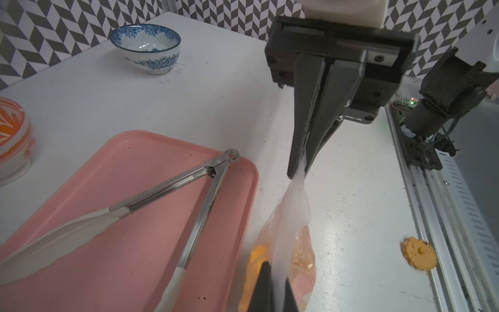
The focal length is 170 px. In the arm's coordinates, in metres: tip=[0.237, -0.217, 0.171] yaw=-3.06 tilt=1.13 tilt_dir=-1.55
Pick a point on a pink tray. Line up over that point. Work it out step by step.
Pink tray: pixel (115, 274)
Where the gripper would land: (249, 291)
Gap right in the picture ≈ -0.161 m
Gap up in the picture ≈ 0.014 m
Picture right, in the arm's axes = (cos(yaw), sin(yaw)) = (cos(-3.06), sin(-3.06)) = (-0.997, -0.082)
Picture up, in the arm's axes = (-sin(yaw), cos(yaw)) = (0.082, -0.997)
Move = gap right · picture right + gap up · picture up = -0.161 · (-0.997, -0.082) + 0.014 · (0.082, -0.997) = (0.162, -0.001) m
Goal = tip + move = (0.237, -0.217) + (0.162, -0.001) = (0.399, -0.218) m
Length of the move = √(0.162² + (-0.001)²) = 0.162 m
Lined up before the move (within 0.02 m)? 0.162 ≥ 0.02, so no
